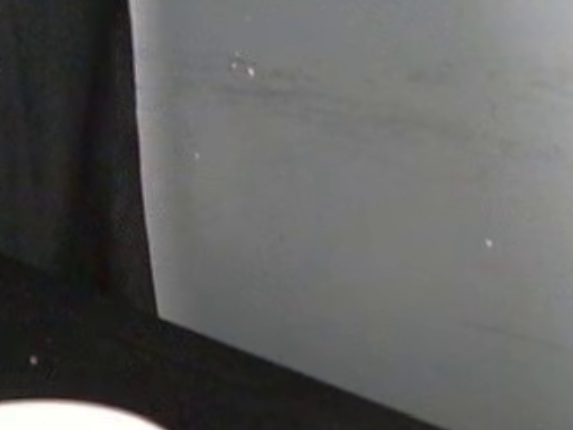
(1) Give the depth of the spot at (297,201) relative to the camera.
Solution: 841 mm
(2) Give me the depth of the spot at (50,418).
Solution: 282 mm
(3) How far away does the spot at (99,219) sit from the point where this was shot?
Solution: 891 mm
